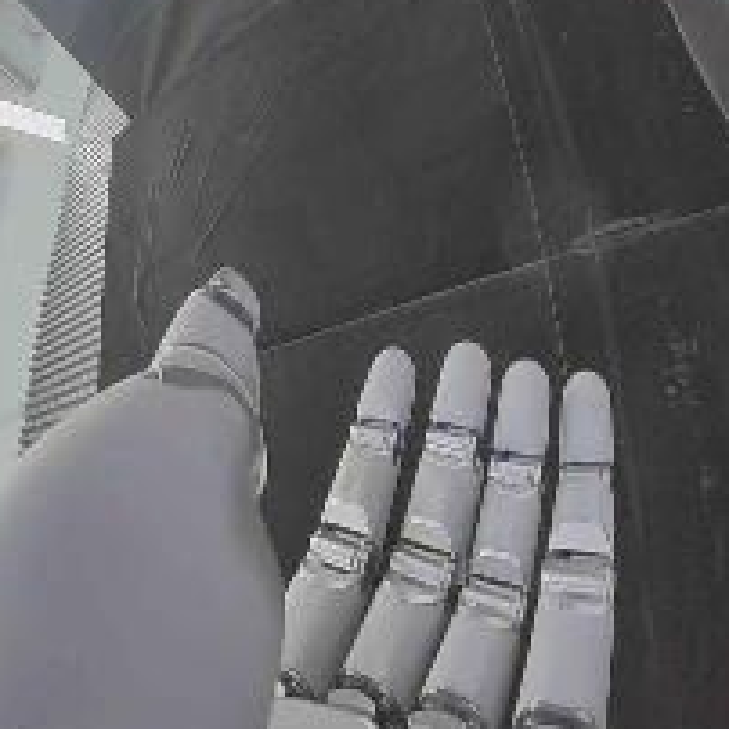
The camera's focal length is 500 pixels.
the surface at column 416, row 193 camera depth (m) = 0.781
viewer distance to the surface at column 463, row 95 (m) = 0.778
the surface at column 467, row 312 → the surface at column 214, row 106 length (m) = 0.722
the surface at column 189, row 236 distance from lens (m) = 0.989
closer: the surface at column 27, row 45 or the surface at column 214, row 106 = surface at column 214, row 106
